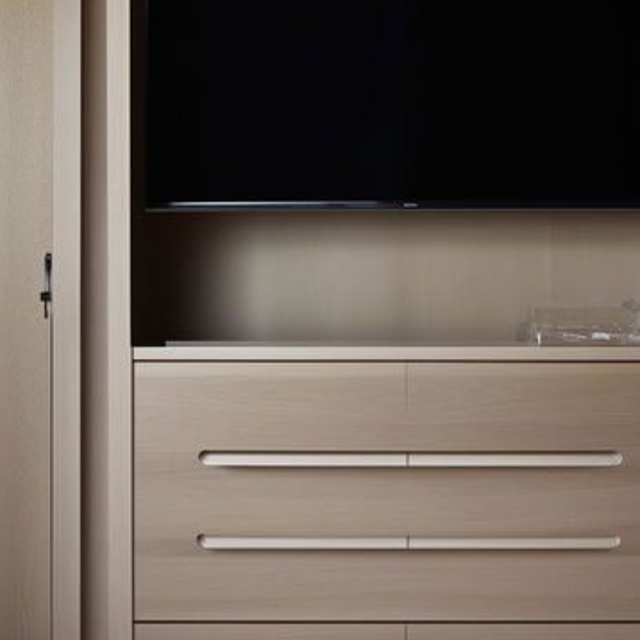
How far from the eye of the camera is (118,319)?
2855mm

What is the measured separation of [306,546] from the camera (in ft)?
9.38

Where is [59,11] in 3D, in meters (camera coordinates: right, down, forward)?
(-0.57, -0.67, 2.81)

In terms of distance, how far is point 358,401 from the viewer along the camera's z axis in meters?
2.84

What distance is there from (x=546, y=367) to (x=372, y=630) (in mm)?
684

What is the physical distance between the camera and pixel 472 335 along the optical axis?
324cm

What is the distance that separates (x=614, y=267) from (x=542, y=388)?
540 millimetres

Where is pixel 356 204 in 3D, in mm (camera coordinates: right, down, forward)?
(84, -264, 2973)

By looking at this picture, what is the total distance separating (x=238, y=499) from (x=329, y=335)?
1.82 feet

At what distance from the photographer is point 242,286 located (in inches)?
127

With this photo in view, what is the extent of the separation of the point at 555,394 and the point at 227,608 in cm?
85

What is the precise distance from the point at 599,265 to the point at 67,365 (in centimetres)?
132

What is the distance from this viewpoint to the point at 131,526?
2.87m

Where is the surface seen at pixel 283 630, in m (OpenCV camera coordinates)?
(-0.08, 0.67, 2.88)

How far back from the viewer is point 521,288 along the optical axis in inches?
127

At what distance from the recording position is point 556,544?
2857mm

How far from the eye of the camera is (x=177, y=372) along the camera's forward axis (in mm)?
2848

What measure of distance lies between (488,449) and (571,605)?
382 mm
